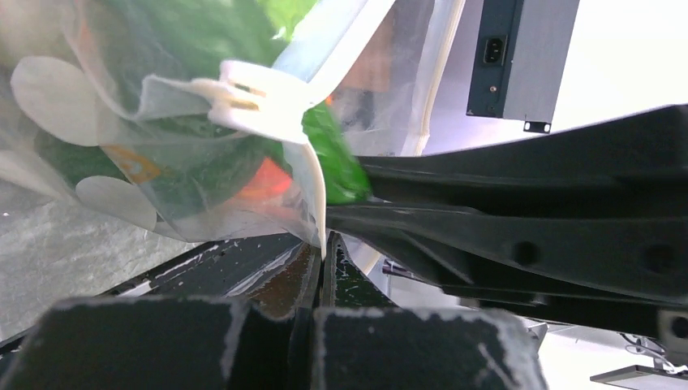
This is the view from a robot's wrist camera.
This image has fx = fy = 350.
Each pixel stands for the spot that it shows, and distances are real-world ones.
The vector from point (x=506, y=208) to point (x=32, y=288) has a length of 30 cm.
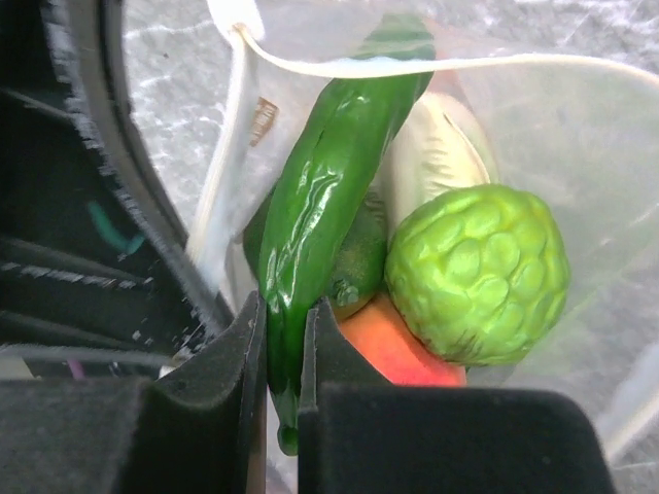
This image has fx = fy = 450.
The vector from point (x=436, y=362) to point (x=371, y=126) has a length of 11 cm.
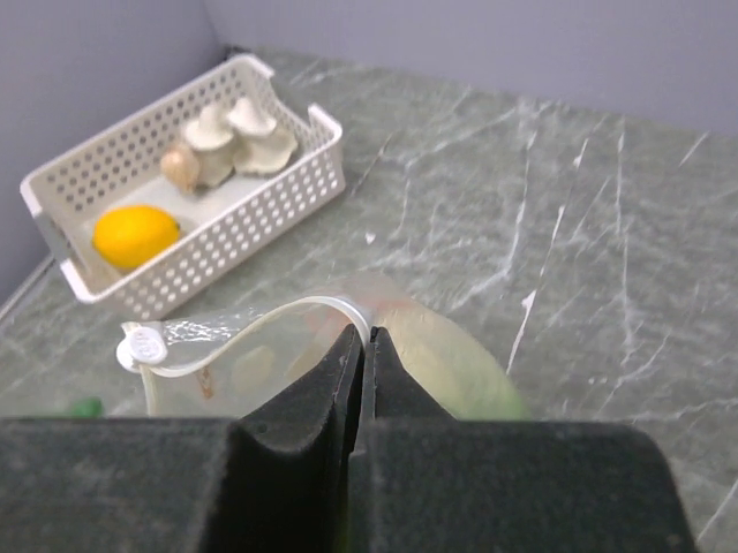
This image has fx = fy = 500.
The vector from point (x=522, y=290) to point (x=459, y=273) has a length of 6 cm.
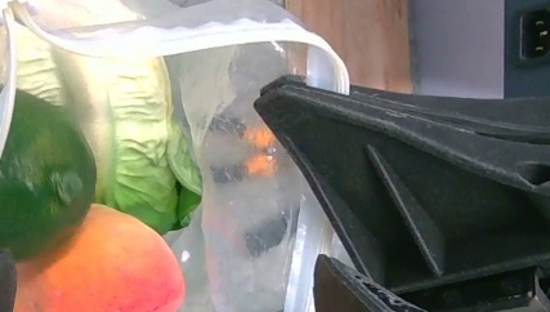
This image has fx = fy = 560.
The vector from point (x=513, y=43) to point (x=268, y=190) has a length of 19 cm.
